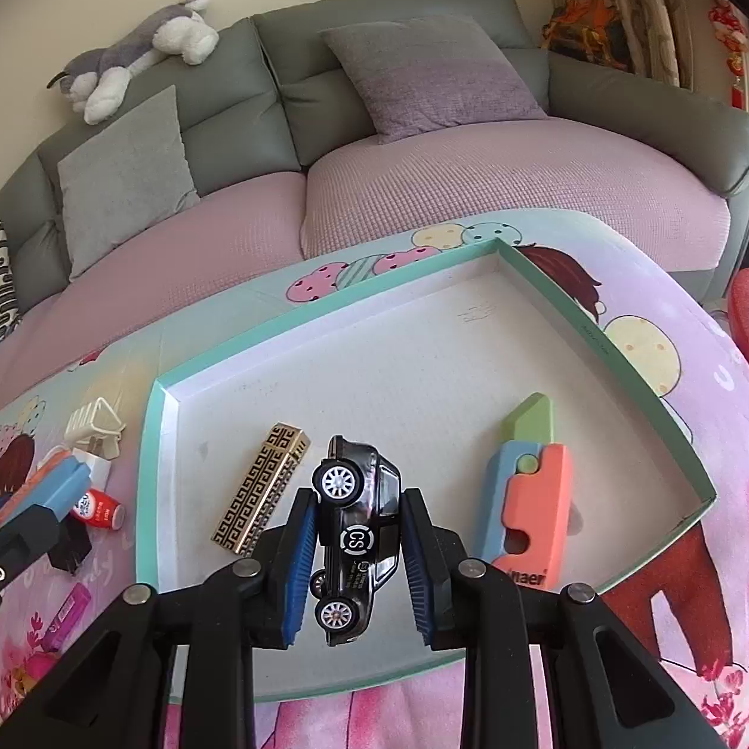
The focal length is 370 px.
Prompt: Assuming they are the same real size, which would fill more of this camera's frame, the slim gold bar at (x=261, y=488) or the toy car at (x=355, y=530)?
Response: the toy car

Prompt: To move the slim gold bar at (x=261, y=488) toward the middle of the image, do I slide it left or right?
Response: right

